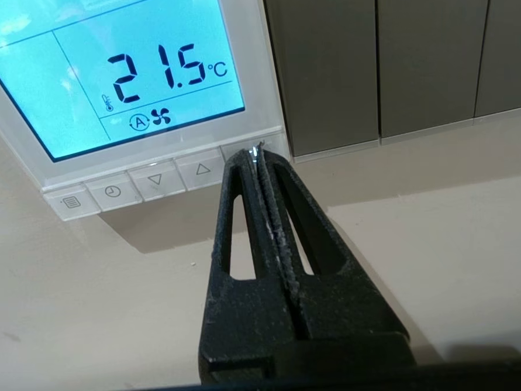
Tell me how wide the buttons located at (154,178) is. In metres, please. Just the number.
0.015
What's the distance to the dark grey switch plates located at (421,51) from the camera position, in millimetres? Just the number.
101
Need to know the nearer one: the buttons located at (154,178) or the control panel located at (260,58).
control panel
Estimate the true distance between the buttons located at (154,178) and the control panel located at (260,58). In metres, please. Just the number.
0.050
